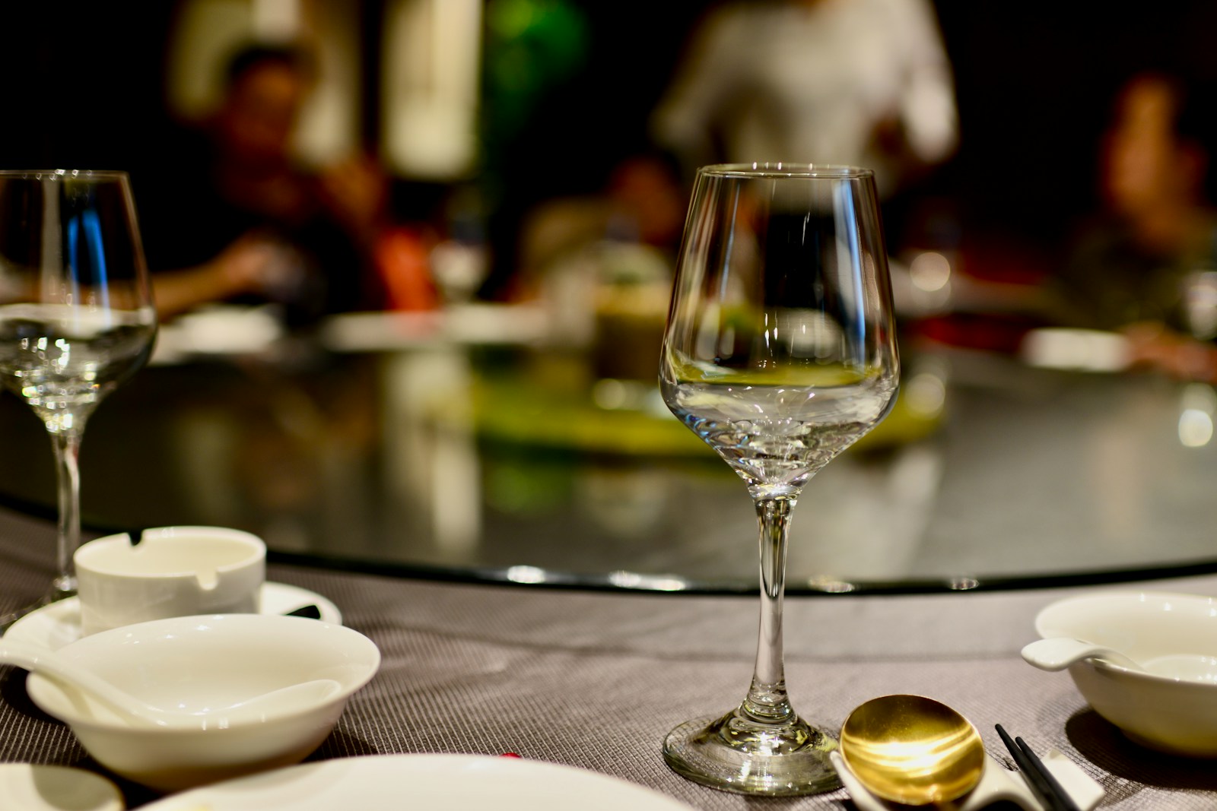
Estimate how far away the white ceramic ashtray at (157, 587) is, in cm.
66.2
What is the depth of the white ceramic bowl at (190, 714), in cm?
54.2
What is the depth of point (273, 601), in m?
0.710
